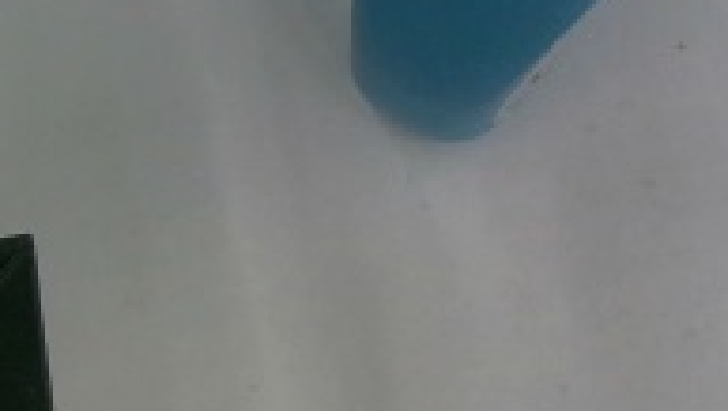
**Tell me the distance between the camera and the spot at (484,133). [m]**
0.22 meters

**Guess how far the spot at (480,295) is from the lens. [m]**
0.21 meters

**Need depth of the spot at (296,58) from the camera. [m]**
0.22 meters

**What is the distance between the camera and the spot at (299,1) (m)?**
0.22 meters

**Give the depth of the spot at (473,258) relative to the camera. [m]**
0.21 meters

